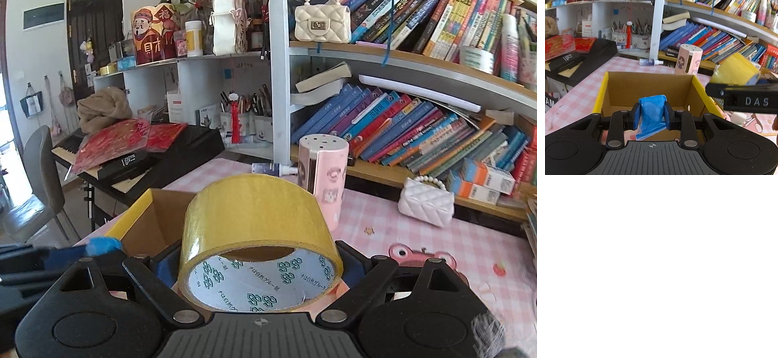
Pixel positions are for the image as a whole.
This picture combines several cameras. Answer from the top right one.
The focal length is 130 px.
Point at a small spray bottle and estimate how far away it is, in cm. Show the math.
Pixel: (650, 62)
Endpoints: (639, 62), (663, 62)
Size in the image = 663 − 639 = 24 px
True size ≈ 12.2 cm
Distance = focal length × true size / size in the image = 130 × 12.2 / 24 = 66.1 cm
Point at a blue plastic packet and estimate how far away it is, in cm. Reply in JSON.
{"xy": [651, 114], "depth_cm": 12.4}
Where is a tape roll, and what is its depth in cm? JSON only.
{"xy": [734, 68], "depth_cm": 13.9}
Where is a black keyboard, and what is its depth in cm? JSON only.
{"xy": [582, 60], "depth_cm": 53.9}
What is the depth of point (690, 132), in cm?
6.8
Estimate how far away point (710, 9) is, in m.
0.500
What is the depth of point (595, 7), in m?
0.679
